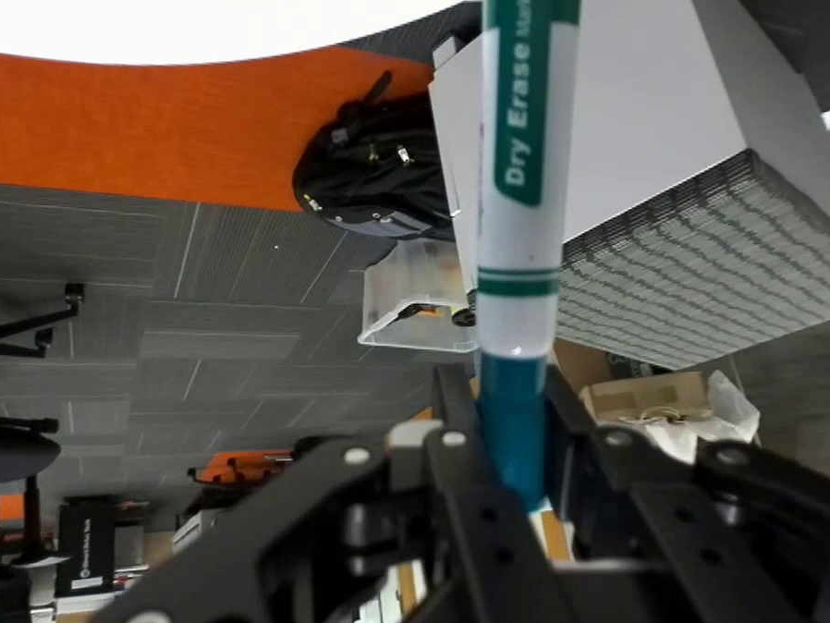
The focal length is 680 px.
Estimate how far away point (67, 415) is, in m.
3.515
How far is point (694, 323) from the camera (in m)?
1.298
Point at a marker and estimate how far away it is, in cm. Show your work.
Pixel: (526, 223)
Opposite edges: (478, 253), (561, 256)
Size in the image = √((561 - 478)² + (256 - 253)²) = 83 px
Real size ≈ 1.6 cm
Distance = focal length · real size / size in the image = 680 · 1.6 / 83 = 13.1 cm
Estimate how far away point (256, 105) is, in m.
1.486
